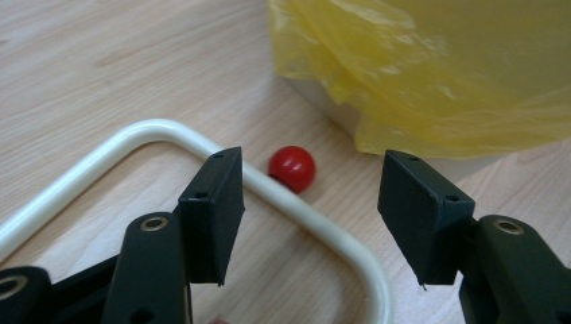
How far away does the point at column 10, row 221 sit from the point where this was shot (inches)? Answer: Looks like 5.1 inches.
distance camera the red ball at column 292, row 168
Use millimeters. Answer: Approximately 143 millimeters.
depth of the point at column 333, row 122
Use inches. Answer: About 7.1 inches from the camera.
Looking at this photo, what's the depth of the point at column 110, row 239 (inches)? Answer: It's roughly 5.6 inches from the lens.
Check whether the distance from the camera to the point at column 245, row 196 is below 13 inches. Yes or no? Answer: yes
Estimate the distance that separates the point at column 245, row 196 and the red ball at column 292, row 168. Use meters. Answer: I'd say 0.032 meters.
